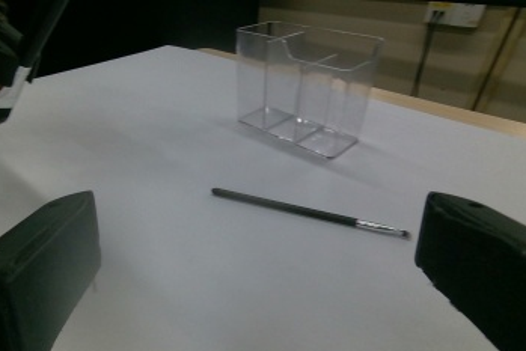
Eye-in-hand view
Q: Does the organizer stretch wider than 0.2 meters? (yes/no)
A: no
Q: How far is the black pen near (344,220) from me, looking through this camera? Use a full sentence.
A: In camera coordinates, the black pen near (344,220) has a depth of 0.239 meters.
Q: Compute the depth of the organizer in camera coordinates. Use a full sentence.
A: The z-distance from the camera to the organizer is 0.283 meters.
